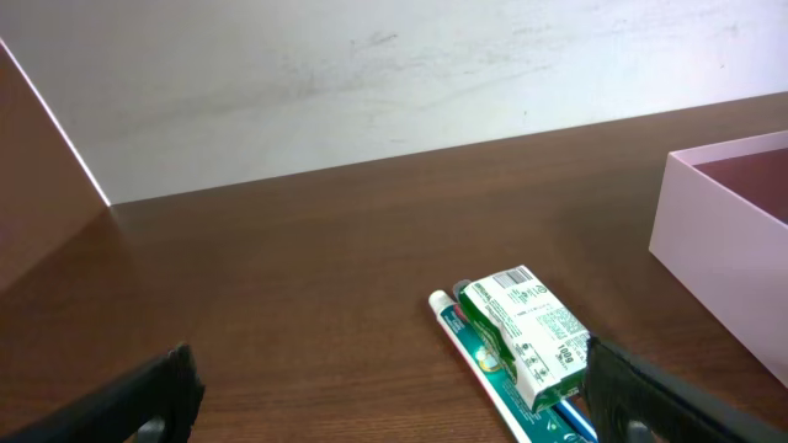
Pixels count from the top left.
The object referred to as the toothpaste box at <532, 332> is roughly 0.087 m long.
